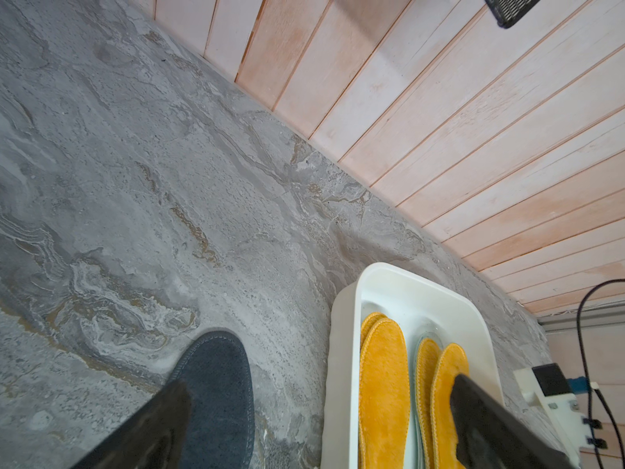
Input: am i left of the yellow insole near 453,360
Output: Yep
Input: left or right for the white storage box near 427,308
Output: Right
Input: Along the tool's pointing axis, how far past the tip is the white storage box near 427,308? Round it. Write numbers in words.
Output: Twenty-three centimetres
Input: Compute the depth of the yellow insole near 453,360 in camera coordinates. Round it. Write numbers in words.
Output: Thirty-five centimetres
